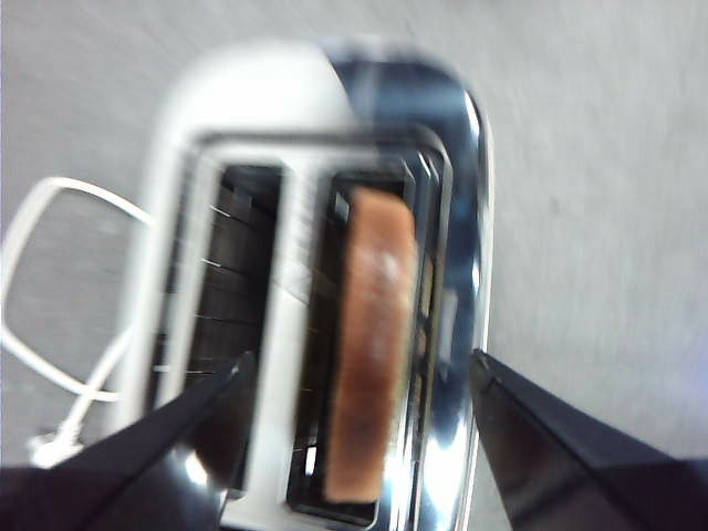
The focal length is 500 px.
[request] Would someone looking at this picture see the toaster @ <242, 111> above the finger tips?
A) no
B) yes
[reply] B)
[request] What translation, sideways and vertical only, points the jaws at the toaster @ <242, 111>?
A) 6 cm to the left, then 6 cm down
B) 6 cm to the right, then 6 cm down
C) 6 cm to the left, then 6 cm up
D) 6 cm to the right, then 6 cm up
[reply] C)
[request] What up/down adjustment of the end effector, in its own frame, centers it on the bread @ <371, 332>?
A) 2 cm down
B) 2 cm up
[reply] A)
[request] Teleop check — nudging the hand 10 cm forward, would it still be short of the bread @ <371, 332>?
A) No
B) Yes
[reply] A)
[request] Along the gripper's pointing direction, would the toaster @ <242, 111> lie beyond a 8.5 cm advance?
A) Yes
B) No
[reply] A)
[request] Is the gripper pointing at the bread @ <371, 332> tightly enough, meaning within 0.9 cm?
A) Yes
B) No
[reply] B)
